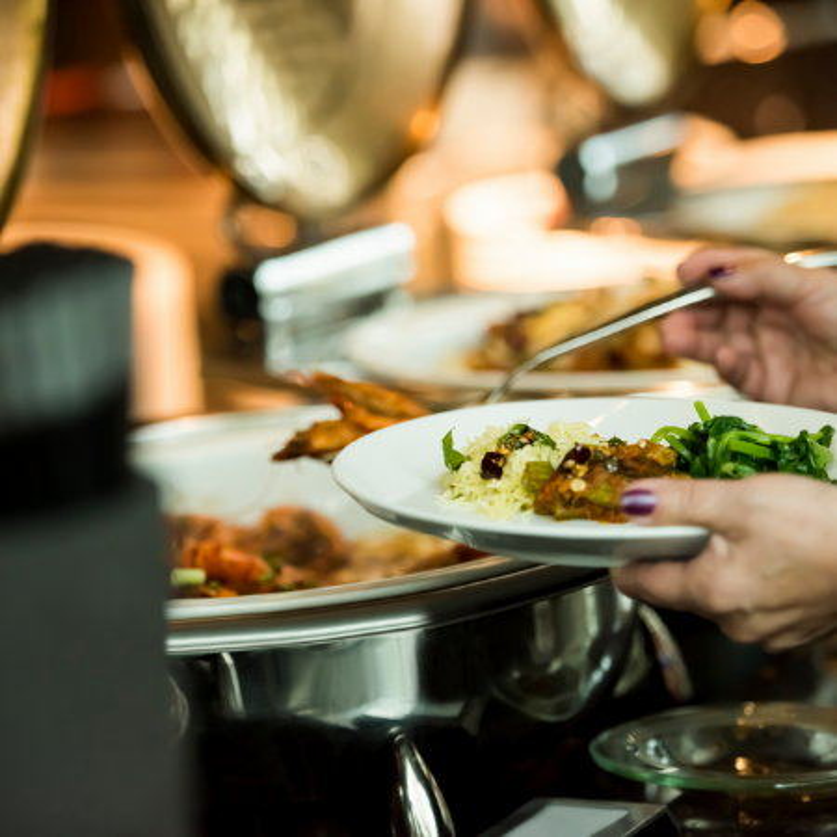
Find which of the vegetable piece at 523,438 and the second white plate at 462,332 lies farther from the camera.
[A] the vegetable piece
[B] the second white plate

B

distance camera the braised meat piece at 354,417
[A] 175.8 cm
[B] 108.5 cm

B

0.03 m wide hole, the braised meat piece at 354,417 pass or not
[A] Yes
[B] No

B

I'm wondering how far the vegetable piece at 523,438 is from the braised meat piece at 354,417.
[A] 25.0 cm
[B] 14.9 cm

B

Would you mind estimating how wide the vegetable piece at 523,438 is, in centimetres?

1.2 cm

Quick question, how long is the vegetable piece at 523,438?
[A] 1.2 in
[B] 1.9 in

A

